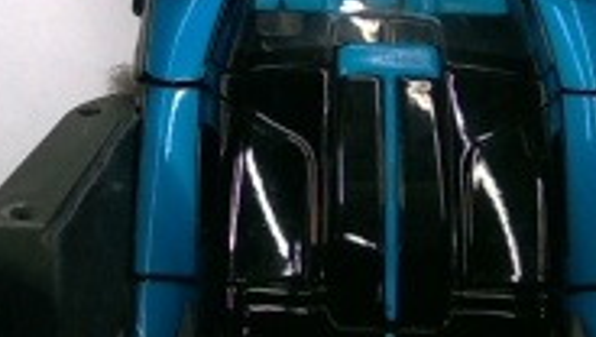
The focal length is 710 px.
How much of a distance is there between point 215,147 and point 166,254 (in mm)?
14

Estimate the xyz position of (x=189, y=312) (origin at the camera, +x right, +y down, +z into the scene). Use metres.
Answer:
(-0.012, 0.016, 0.081)

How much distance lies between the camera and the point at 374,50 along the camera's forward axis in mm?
83

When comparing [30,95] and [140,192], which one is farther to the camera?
[30,95]

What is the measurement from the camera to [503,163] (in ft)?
0.270

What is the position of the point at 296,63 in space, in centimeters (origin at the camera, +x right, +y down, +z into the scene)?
(0.0, -1.3, 8.4)

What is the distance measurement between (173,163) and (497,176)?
0.038 metres

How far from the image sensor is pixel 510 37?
0.277 feet

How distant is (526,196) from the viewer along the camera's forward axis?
0.082 metres

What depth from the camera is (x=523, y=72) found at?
0.275 feet

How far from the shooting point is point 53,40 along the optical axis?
120 mm

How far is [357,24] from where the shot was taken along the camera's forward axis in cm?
8.4

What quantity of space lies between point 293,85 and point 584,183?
3.6cm

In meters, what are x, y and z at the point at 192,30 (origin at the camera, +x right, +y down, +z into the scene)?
(-0.013, -0.017, 0.085)

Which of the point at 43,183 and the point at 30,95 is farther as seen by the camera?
the point at 30,95

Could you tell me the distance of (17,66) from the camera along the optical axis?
0.391ft

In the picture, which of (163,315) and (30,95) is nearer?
(163,315)

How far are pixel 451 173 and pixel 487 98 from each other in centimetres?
1.0

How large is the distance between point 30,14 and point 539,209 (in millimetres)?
89

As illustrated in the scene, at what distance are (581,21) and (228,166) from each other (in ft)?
0.151

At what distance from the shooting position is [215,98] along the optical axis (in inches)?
3.35
